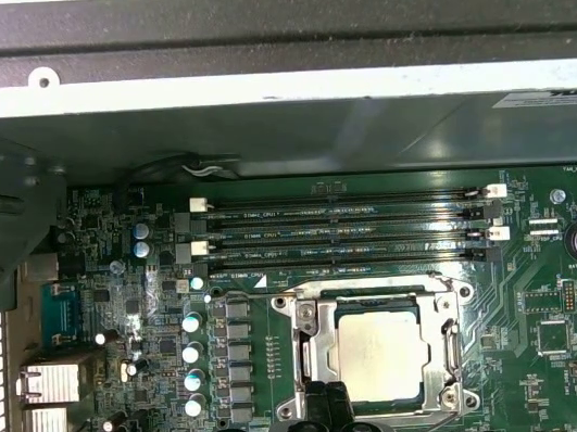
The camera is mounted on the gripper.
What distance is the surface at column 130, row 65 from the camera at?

The z-distance from the camera to the surface at column 130, row 65 is 3 inches.

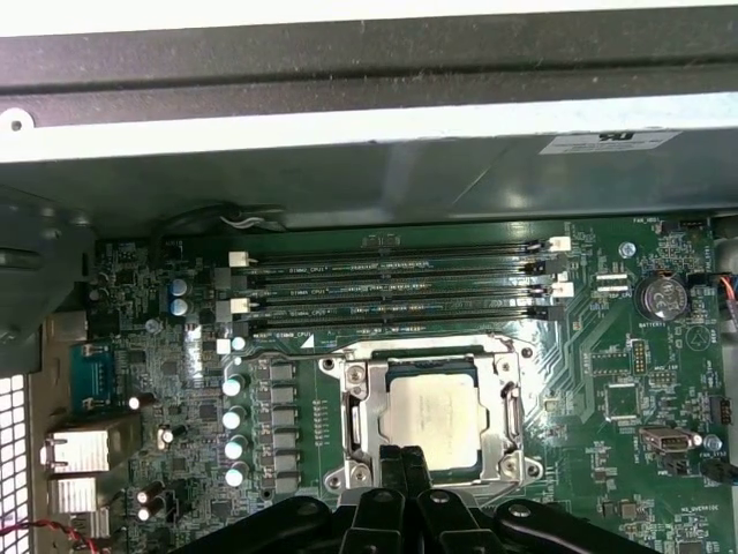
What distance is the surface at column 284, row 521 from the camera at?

The z-distance from the camera to the surface at column 284, row 521 is 4 inches.

